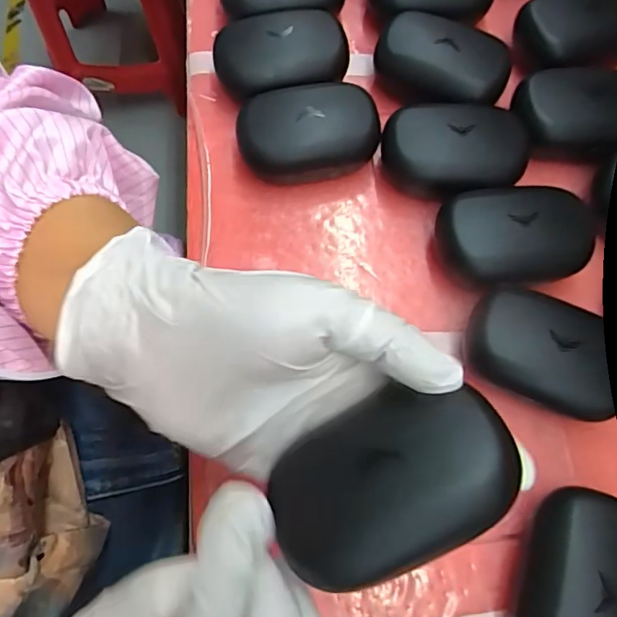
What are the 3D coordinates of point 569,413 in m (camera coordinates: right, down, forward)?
(0.135, 0.054, 0.260)

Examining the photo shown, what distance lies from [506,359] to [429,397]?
0.316 feet

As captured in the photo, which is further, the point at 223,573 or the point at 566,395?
the point at 566,395

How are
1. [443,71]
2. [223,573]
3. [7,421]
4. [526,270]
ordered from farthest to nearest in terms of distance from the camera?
[443,71] > [526,270] > [7,421] > [223,573]

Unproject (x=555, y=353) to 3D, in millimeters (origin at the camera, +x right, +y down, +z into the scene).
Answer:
(123, 22, 251)

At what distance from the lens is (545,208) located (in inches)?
11.01

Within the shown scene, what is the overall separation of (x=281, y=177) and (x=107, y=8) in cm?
143.0

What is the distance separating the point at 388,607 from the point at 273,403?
0.448 feet

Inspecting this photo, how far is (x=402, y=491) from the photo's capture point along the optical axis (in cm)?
15.5

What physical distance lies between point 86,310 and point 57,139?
0.285 feet

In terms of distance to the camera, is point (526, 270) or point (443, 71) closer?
point (526, 270)

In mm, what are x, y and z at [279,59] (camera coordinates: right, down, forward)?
(-18, -157, 317)

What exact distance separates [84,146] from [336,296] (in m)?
0.141

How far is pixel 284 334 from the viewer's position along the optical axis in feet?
0.543

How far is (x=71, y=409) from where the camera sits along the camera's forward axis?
0.994 ft

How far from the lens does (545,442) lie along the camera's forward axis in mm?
271

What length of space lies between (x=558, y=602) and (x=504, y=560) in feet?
0.117

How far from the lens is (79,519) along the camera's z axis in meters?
0.262

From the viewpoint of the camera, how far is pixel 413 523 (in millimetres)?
154

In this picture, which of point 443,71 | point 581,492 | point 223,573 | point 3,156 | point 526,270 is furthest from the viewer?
point 443,71

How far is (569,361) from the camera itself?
25.0 cm

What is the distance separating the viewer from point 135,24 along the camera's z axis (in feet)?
4.692
